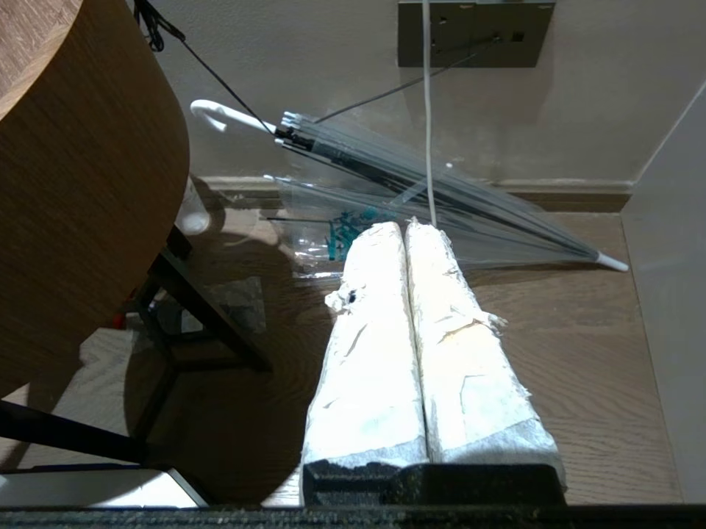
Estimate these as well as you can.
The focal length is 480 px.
> Point [241, 359] is it farther from camera than point [134, 53]?
yes
> Depth of point [294, 349] from the viewer?
30.4 inches
> Quick check: how far is point [110, 144] from point [573, 368]?
27.4 inches
> What's the z-distance of point [573, 368] from the camera?
28.6 inches
> Say the depth of point [110, 144].
11.6 inches
> Compute the norm of the vector from point [294, 349] to point [241, 359].
3.3 inches
> Distance of point [598, 210] from camera < 77 inches?
yes
